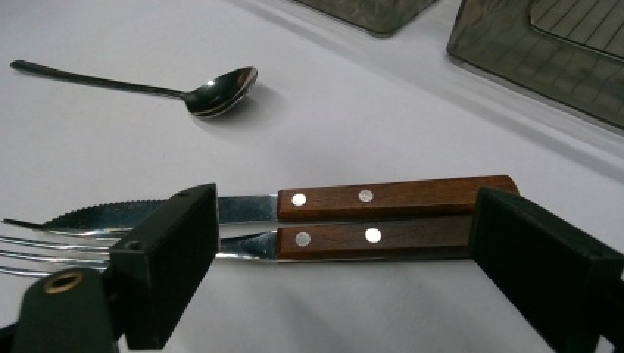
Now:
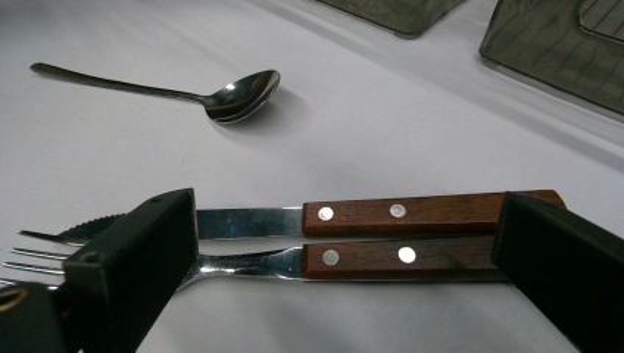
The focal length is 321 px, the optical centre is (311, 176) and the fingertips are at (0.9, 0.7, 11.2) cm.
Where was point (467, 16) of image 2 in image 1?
[437, 17]
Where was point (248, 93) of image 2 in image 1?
[227, 89]
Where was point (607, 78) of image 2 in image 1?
[559, 75]
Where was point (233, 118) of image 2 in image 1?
[212, 112]
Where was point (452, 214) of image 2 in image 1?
[416, 197]
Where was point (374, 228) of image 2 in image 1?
[343, 212]
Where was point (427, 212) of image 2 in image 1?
[393, 196]
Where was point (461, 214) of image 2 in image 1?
[424, 197]
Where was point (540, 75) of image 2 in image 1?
[502, 72]
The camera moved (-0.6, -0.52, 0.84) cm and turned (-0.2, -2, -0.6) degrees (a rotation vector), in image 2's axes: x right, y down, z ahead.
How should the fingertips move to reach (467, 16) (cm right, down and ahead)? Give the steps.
In image 1: (437, 17)
Lens distortion: small
Corrected for the turn = (437, 17) rotated by (0.2, 2, 0.6) degrees = (452, 15)
Disparity in x = 452 - 467 = -15 px
Pixels from centre = 452 - 311 = 141 px
Depth = (focal length * move right - pixels from centre * move ahead) / disparity = (321 * (-0.6) - 141 * 0.84) / (-15) = (-192.6 - 118.44) / (-15) = -311.04 / (-15) = 20.7 cm
Right of the camera = (x - centre x) * depth / focal length = (467 - 311) * 20.7 / 321 = 10.1 cm
Down from the camera = (y - centre y) * depth / focal length = (16 - 176) * 20.7 / 321 = -10.3 cm
Offset = (right, down, depth) - fingertips = (10.1, -10.3, 20.7) - (0.9, 0.7, 11.2) = (9.2, -11.0, 9.5) cm
Between the fingers? no
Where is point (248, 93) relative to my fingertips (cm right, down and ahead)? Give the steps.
In image 1: (227, 89)
Lens distortion: small
Corrected for the turn = (227, 89) rotated by (0.2, 2, 0.6) degrees = (240, 88)
Disparity in x = 240 - 248 = -8 px, too small to triangulate
Estimated depth ≈ 16.6 cm
Right of the camera = (x - centre x) * depth / focal length = (248 - 311) * 16.6 / 321 = -3.3 cm
Down from the camera = (y - centre y) * depth / focal length = (93 - 176) * 16.6 / 321 = -4.3 cm
Offset = (right, down, depth) - fingertips = (-3.3, -4.3, 16.6) - (0.9, 0.7, 11.2) = (-4.2, -5.0, 5.4) cm
Between the fingers? no
